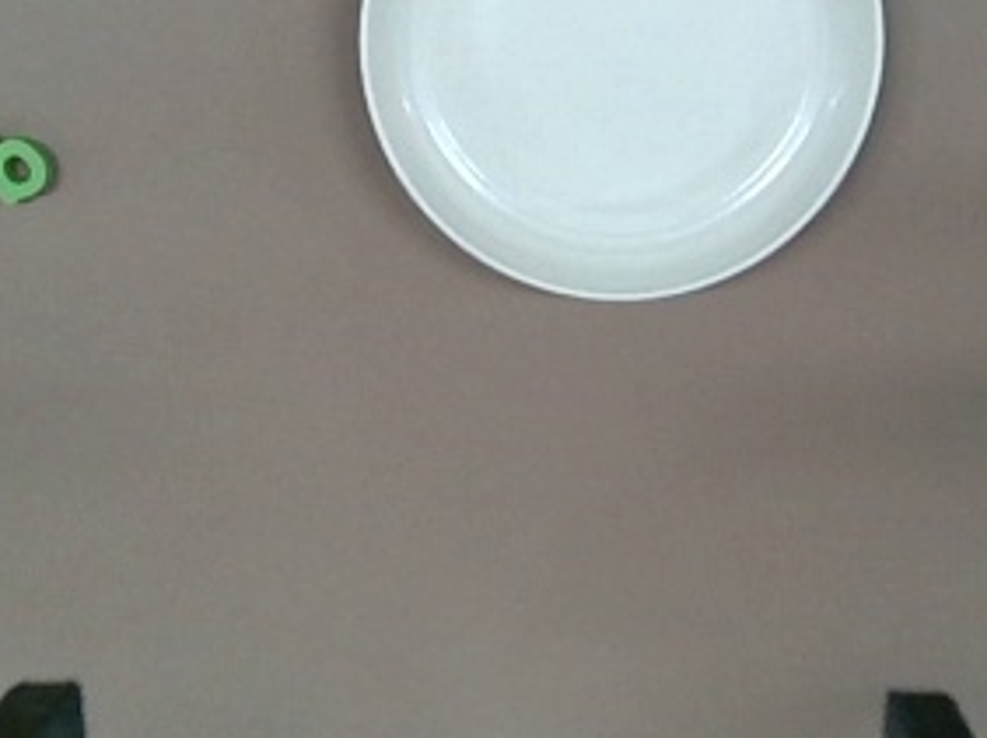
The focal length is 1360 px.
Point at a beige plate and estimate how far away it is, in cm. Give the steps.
Pixel: (617, 36)
Opposite edges: (358, 40), (883, 40)
Apparent span = 883 - 358 = 525 px
Actual span ~ 19.9 cm
Depth = focal length * actual span / apparent span = 1360 * 19.9 / 525 = 51.6 cm
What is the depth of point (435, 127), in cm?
53.4
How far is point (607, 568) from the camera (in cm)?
59.5
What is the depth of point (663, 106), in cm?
53.9
